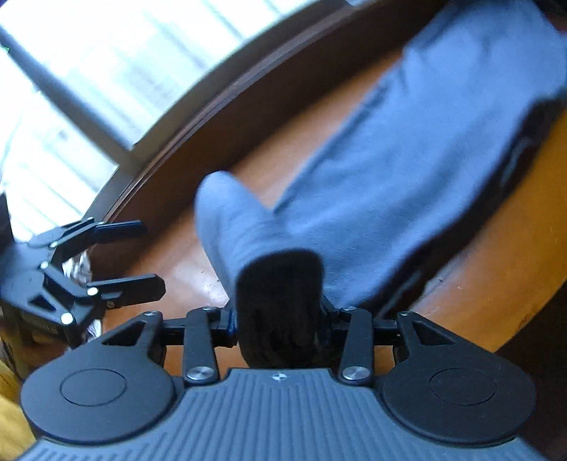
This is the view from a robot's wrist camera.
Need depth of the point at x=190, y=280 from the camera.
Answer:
278 millimetres
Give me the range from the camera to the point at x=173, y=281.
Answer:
307 millimetres
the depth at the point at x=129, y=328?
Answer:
75 millimetres
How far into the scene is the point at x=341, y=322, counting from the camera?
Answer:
99 millimetres
